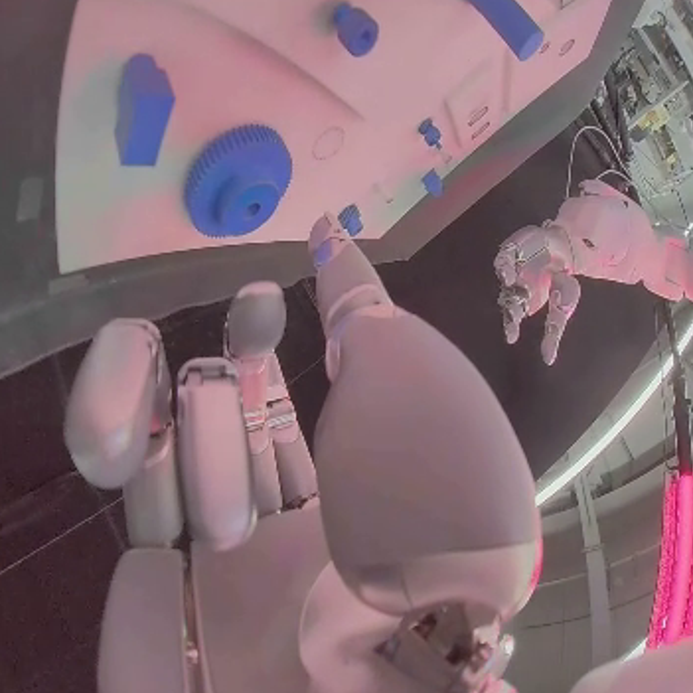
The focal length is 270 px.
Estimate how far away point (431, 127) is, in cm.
18.4
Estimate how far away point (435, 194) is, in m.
0.290
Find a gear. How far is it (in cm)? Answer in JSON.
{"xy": [241, 180], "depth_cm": 11.7}
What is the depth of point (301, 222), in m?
0.224
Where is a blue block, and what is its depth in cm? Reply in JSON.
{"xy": [143, 107], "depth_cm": 5.1}
